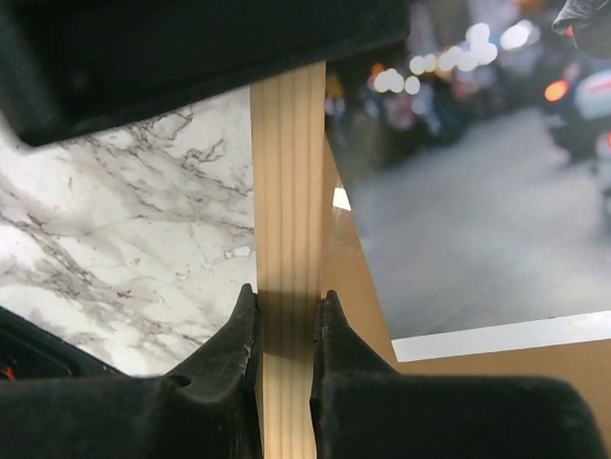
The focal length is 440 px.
point 376,102 camera range - 22 centimeters
point 527,107 distance from lens - 20 centimeters
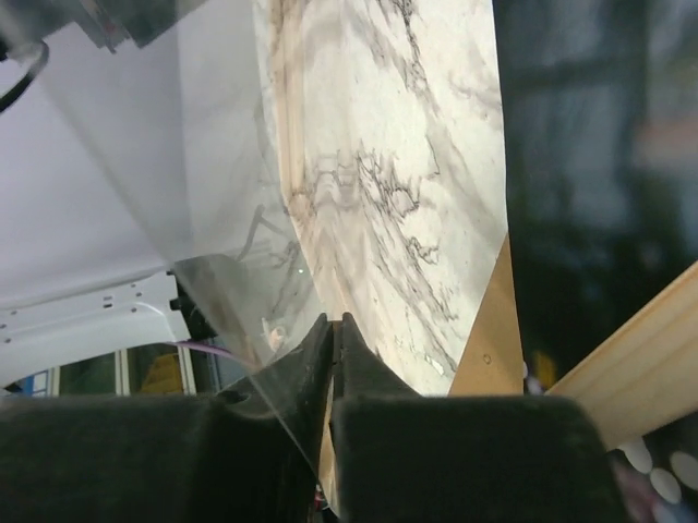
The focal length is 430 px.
point 639,68 camera range - 8 centimeters
point 424,25 distance from lens - 16 centimeters
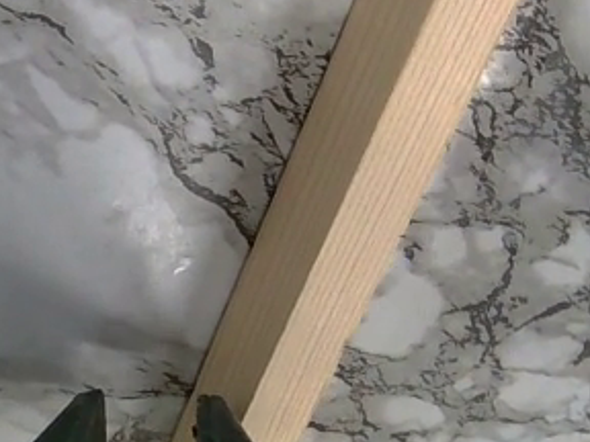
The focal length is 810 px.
point 46,359 camera range - 15 centimeters
point 117,23 distance from lens - 12 centimeters
